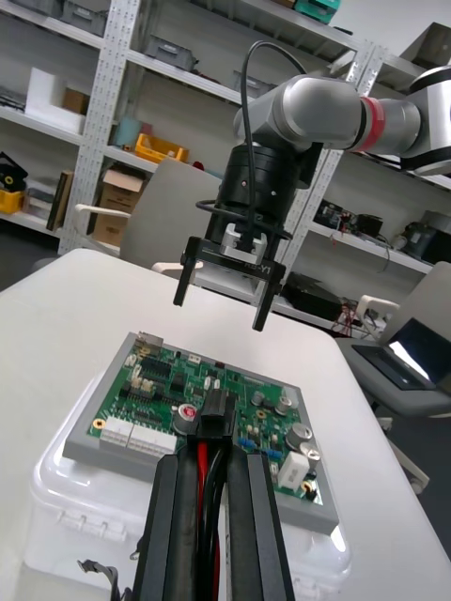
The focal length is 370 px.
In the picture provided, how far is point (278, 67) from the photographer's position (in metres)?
2.453

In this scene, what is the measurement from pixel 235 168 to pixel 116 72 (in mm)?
2181

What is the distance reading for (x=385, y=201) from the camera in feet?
9.202

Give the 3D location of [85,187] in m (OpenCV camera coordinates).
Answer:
(-0.873, -0.713, 2.335)

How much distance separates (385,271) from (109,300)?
259.5 centimetres

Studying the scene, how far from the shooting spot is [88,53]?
7.737ft

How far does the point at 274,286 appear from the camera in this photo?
0.425 metres

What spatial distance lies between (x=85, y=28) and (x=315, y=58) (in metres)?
1.452

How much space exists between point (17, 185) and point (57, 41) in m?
0.955

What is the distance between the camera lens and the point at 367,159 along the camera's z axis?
8.838 feet

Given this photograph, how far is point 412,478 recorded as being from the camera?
1565 millimetres

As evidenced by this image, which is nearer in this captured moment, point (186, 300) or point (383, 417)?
point (186, 300)

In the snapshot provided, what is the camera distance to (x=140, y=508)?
0.254 m

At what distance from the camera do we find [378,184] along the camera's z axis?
276.3 cm

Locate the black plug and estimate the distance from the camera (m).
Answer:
(218, 413), 0.115 m

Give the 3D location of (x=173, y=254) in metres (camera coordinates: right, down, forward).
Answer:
(-0.184, -0.170, 1.387)

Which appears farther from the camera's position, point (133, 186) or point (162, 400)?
point (133, 186)

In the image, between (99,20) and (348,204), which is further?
(348,204)
